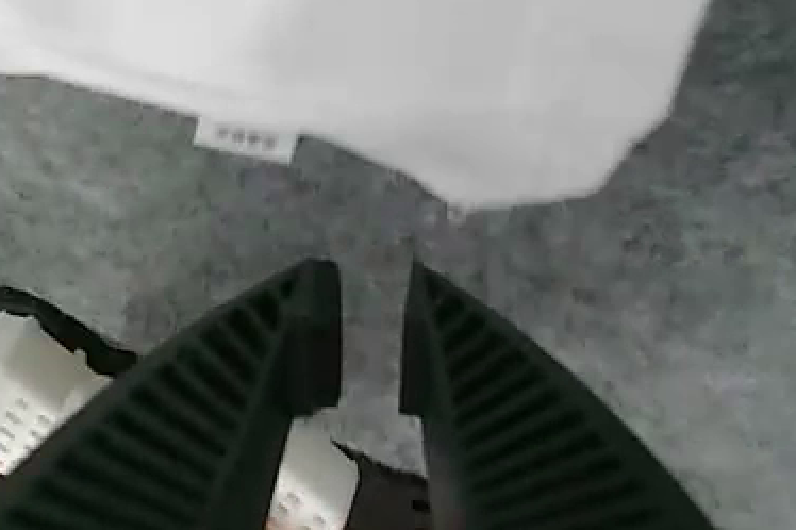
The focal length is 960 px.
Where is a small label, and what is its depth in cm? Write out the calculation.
Pixel: (245, 139)
Endpoints: (196, 132), (295, 150)
Size in pixels = √((295 - 196)² + (150 - 132)²) = 101 px
Actual size ≈ 1.8 cm
Depth = focal length · actual size / size in pixels = 960 · 1.8 / 101 = 17.1 cm
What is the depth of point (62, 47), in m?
0.157
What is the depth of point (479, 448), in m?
0.096
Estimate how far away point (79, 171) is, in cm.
18.4
